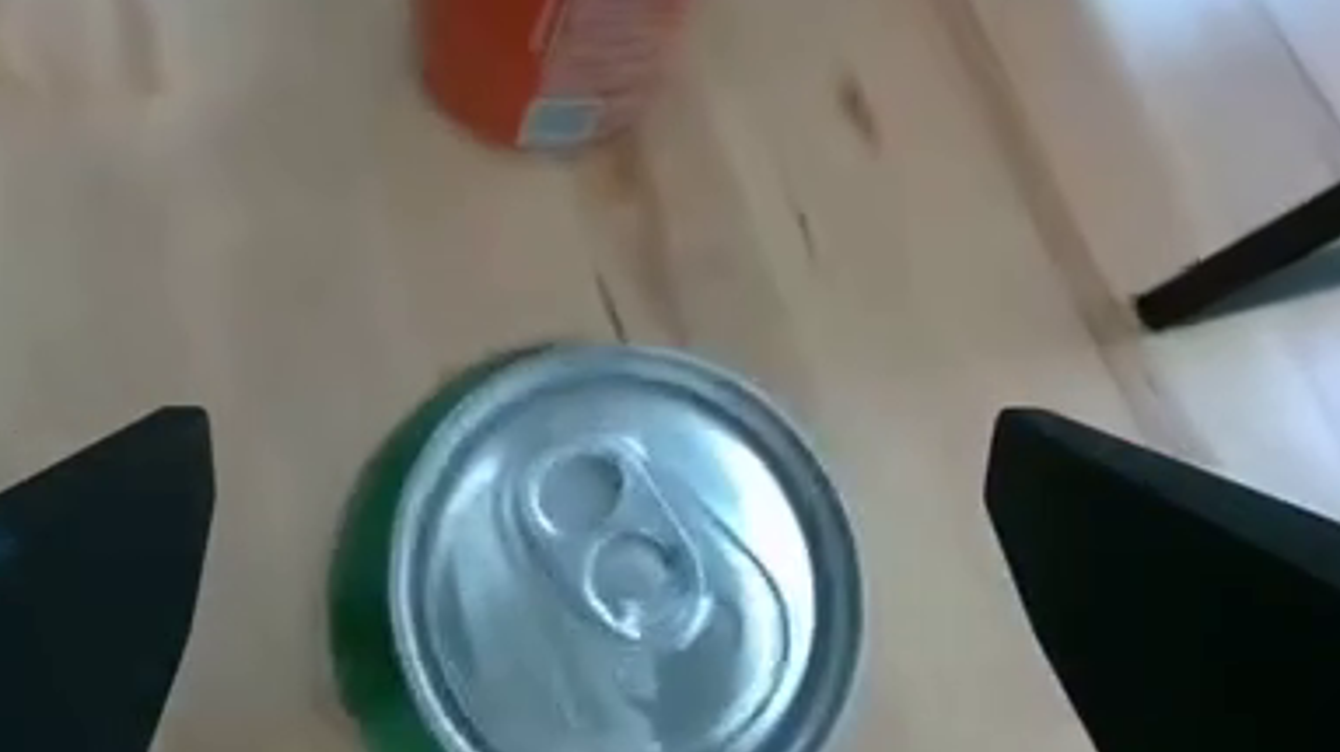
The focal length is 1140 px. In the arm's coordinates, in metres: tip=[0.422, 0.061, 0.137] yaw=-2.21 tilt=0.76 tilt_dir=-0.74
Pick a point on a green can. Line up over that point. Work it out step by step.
Green can: at (600, 592)
Where the gripper would land: (602, 507)
Gap right in the picture ≈ -0.001 m
Gap up in the picture ≈ -0.009 m
Picture right, in the arm's axes = (cos(yaw), sin(yaw)) = (cos(-2.21), sin(-2.21)) = (-0.597, -0.803)
Picture up, in the arm's axes = (-sin(yaw), cos(yaw)) = (0.803, -0.597)
Move = gap right · picture right + gap up · picture up = -0.001 · (-0.597, -0.803) + (-0.009) · (0.803, -0.597) = (-0.007, 0.006) m
Goal = tip + move = (0.422, 0.061) + (-0.007, 0.006) = (0.415, 0.067) m
Length of the move = √((-0.007)² + 0.006²) = 0.009 m
Lined up to begin with (within 0.02 m)? 0.009 < 0.02, so yes
